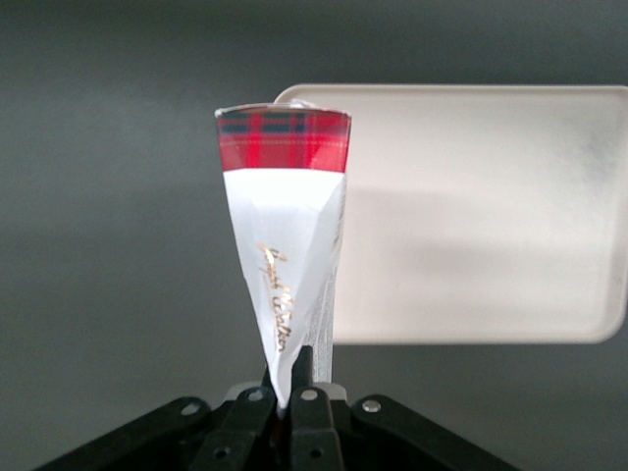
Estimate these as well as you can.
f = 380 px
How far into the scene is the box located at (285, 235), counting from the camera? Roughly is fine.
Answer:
120 millimeters
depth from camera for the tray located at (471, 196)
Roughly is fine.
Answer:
393 millimeters
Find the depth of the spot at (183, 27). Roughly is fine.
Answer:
371 millimeters
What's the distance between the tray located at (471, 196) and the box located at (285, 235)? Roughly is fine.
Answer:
324 millimeters
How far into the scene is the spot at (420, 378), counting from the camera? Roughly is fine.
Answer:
427 millimeters
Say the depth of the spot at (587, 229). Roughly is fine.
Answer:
397 millimeters
